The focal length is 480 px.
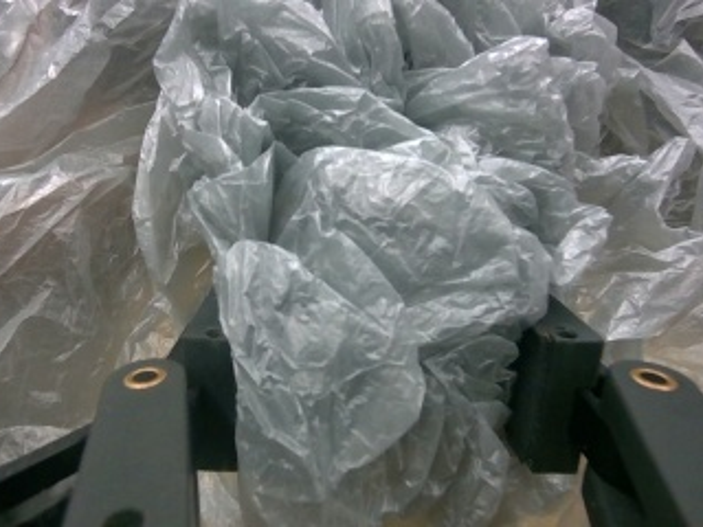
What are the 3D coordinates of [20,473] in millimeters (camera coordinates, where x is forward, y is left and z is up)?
(58, 42, -27)

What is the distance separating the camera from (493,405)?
0.263 ft

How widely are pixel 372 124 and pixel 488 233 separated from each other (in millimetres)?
32

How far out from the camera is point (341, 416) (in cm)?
7.0

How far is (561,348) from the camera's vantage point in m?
0.073

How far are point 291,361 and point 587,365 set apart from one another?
0.045 meters

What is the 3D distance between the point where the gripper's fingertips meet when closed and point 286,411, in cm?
4.8

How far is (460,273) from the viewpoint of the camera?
7.7 centimetres

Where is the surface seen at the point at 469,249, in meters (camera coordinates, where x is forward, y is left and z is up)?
(0.077, -0.019, 0.002)

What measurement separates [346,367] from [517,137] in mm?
62

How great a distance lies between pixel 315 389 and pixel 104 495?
0.030 m

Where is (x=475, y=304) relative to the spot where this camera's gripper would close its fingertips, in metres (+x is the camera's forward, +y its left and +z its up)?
(-0.037, -0.016, 0.000)

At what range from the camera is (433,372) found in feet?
0.247

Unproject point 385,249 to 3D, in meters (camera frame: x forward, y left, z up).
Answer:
(0.077, -0.005, 0.002)

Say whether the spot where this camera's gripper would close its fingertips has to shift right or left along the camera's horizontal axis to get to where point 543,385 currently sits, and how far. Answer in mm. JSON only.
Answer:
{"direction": "right", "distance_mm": 26}

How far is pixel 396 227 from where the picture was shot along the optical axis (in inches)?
3.02

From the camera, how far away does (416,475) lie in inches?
3.03

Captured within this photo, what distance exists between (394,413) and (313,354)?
1.4cm

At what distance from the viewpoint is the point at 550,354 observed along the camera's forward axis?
7.3 centimetres

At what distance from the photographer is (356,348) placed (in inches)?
2.73

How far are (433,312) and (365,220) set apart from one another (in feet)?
0.059
